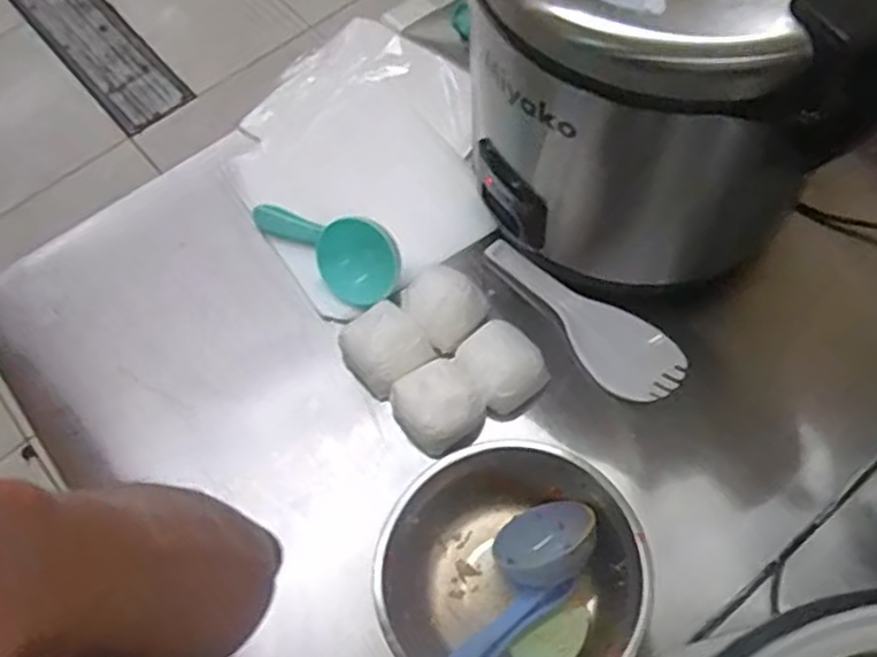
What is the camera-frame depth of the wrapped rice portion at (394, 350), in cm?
79.6
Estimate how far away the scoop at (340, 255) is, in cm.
85.0
